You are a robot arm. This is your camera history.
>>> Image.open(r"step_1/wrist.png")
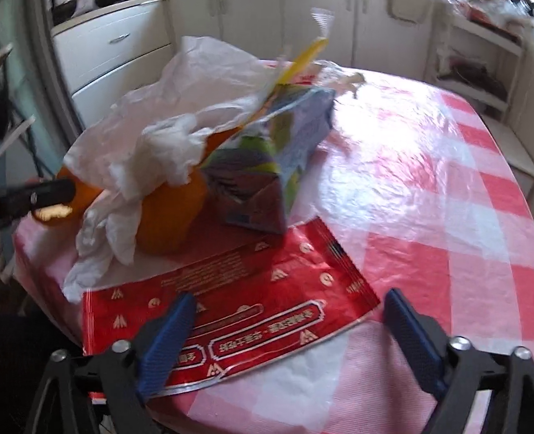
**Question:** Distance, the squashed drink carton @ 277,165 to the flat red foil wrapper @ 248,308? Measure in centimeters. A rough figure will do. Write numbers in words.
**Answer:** Seven centimetres

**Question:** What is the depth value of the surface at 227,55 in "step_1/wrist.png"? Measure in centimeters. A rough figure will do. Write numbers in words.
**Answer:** Seventeen centimetres

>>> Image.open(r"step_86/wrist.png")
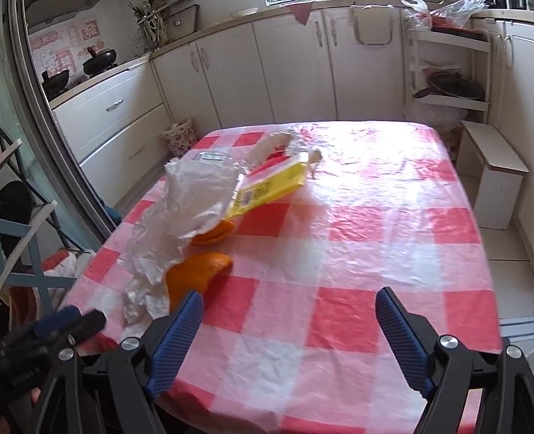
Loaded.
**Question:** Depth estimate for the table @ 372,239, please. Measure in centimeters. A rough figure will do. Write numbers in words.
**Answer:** Twenty-three centimetres

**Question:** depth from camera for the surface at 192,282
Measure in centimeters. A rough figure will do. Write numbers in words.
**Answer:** Twenty-one centimetres

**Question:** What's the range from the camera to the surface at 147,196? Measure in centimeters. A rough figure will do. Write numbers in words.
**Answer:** Forty-two centimetres

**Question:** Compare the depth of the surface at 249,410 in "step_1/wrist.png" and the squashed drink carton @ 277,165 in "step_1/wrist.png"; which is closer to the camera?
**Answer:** The surface at 249,410 in "step_1/wrist.png"

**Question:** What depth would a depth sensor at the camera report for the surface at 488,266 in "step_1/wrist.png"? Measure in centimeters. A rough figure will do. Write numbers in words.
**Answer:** Eleven centimetres

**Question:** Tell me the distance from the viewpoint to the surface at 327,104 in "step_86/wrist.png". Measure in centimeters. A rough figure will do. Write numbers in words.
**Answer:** One hundred twenty-one centimetres

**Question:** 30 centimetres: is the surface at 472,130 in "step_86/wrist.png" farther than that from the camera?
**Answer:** Yes

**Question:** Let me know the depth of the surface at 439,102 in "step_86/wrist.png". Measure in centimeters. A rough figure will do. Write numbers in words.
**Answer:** Seventy-seven centimetres

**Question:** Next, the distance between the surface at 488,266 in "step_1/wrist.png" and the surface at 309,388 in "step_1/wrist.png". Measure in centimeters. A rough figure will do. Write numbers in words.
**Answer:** Thirteen centimetres

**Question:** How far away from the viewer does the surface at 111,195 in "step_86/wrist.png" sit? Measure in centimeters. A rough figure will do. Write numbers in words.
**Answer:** One hundred twenty-one centimetres

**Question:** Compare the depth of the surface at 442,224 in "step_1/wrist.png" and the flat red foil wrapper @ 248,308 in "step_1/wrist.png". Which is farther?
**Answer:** The surface at 442,224 in "step_1/wrist.png"

